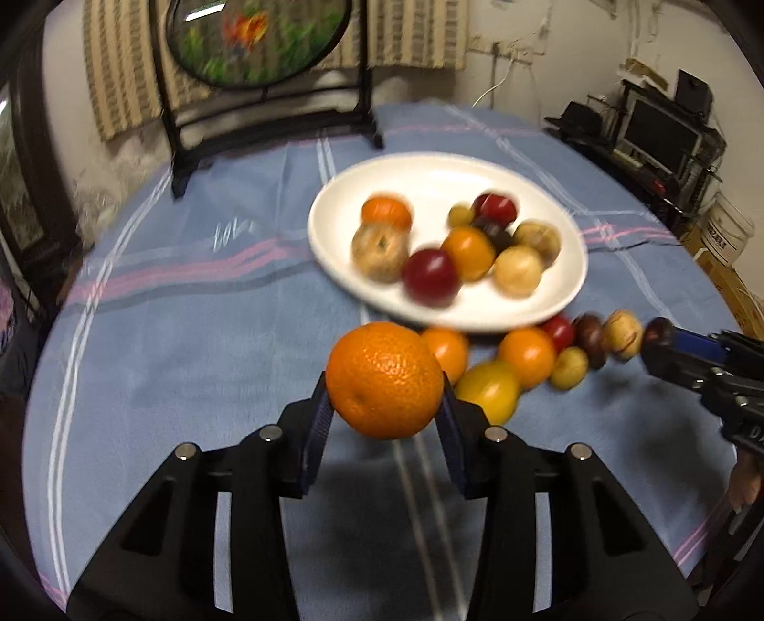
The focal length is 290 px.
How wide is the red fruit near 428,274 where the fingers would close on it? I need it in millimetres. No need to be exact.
36
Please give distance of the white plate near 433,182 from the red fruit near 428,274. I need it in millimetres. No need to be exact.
184
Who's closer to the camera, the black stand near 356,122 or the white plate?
white plate
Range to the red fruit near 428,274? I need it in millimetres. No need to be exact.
185
